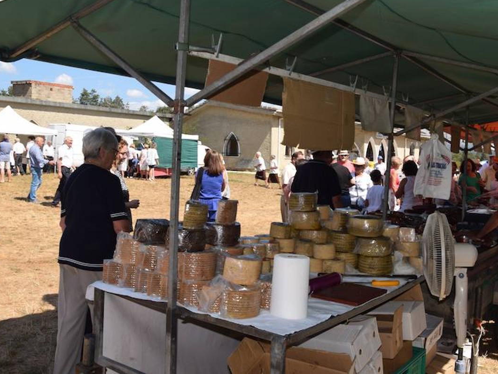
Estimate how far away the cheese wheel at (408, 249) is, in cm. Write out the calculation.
Edge pixels: (396, 249), (421, 248)
Actual size ≈ 17.9 cm
Apparent size = √((421 − 396)² + (249 − 248)²) = 25 px
Focal length ≈ 500 px
Distance from the camera = focal length × actual size / apparent size = 500 × 17.9 / 25 = 358.0 cm
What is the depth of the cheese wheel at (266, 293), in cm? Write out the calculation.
Edge pixels: (265, 280), (265, 309)
Actual size ≈ 16.0 cm
Apparent size = 309 − 280 = 29 px
Distance from the camera = focal length × actual size / apparent size = 500 × 16.0 / 29 = 275.9 cm
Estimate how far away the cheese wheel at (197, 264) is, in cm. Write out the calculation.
Edge pixels: (178, 266), (216, 266)
Actual size ≈ 21.8 cm
Apparent size = 216 − 178 = 38 px
Distance from the camera = focal length × actual size / apparent size = 500 × 21.8 / 38 = 286.8 cm
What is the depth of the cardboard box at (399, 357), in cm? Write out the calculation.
Edge pixels: (383, 370), (412, 345)
Actual size ≈ 25.1 cm
Apparent size = √((412 − 383)² + (370 − 345)²) = 38 px
Distance from the camera = focal length × actual size / apparent size = 500 × 25.1 / 38 = 330.3 cm
